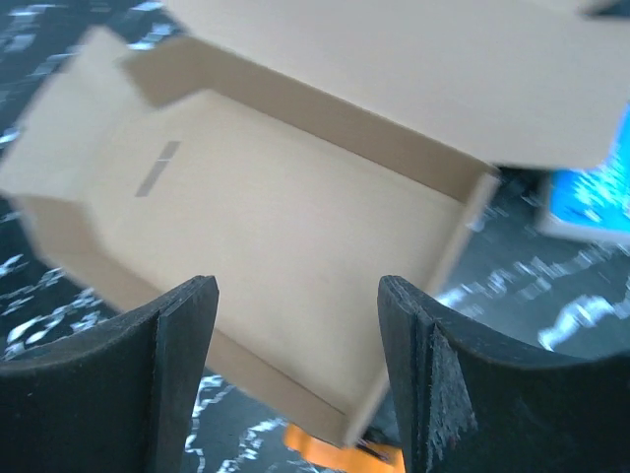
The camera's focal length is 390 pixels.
<question>I want to know how far the box at (285, 217) is from the camera. Measure in cm. Answer in JSON.</question>
<answer>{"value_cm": 31.4}</answer>
<question>The spot at (31, 264) is how far from the camera in cm? Answer in JSON.</question>
<answer>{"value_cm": 35.5}</answer>
<question>Given the spot at (15, 269) and the spot at (210, 38), return the one farther from the camera. Answer in JSON.</question>
<answer>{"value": "spot at (15, 269)"}</answer>
<question>Which of the spot at (487, 155) and the spot at (358, 359) is at the greater distance from the camera? Answer in JSON.</question>
<answer>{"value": "spot at (358, 359)"}</answer>
